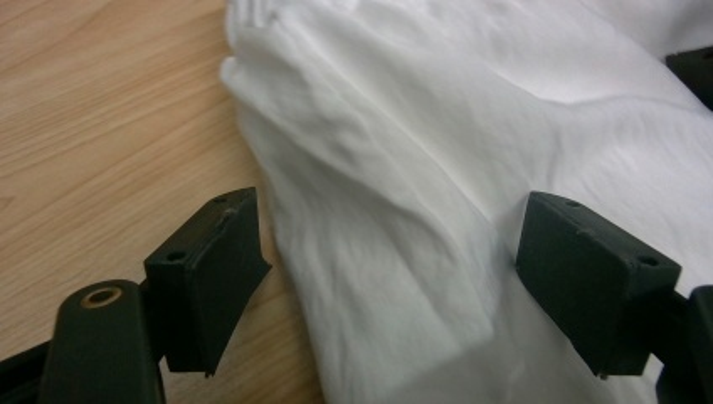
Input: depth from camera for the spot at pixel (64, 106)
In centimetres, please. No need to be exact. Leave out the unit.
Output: 12
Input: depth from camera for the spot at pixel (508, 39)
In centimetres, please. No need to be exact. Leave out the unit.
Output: 12
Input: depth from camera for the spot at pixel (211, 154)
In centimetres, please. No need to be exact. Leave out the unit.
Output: 12
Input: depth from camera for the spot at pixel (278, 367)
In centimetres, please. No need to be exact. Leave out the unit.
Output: 9
